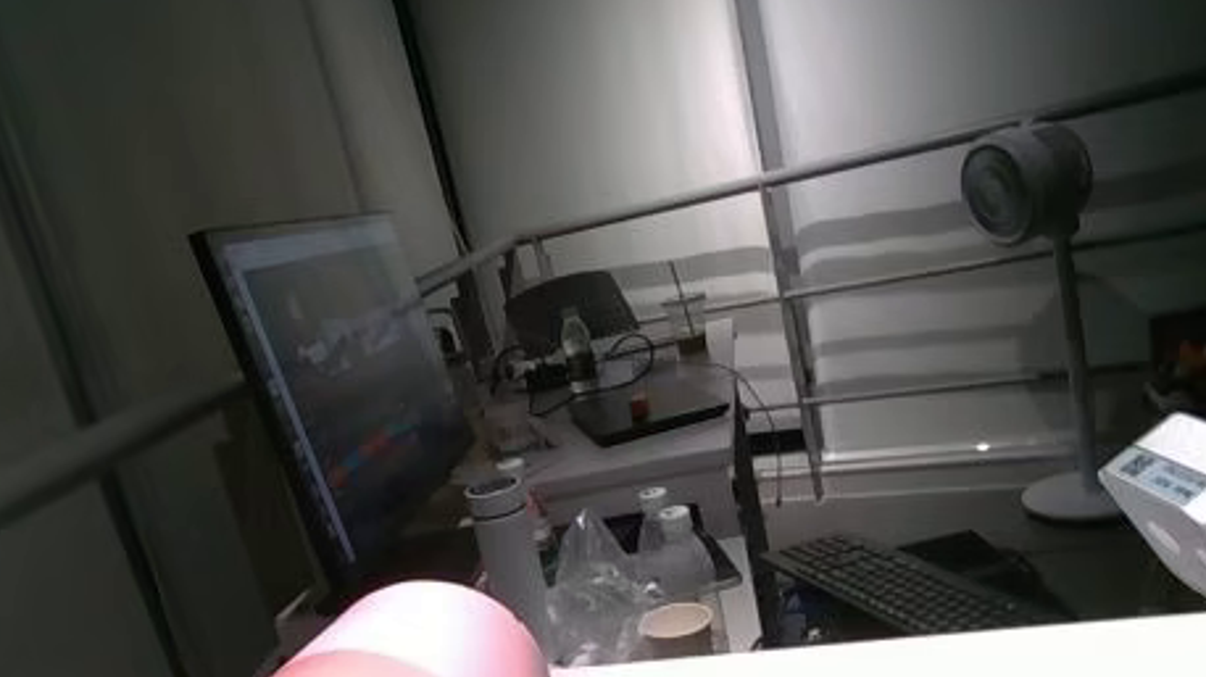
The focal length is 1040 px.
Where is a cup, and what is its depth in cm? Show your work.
Location: (672, 630)
Edge pixels: (641, 630), (712, 630)
Size in the image = 712 - 641 = 71 px
True size ≈ 6.9 cm
Depth = focal length * true size / size in the image = 1040 * 6.9 / 71 = 101.1 cm
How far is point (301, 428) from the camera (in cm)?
98.2
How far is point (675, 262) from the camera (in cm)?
309.5
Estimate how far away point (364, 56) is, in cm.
264.8
